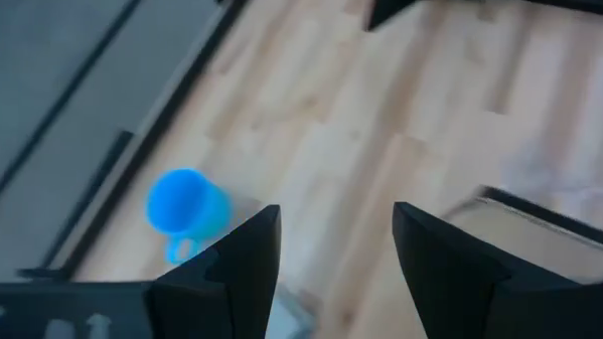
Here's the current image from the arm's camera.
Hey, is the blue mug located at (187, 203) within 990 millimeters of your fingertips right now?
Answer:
yes
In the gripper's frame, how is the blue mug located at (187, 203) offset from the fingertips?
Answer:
186 millimeters to the left, 169 millimeters down, 336 millimeters forward
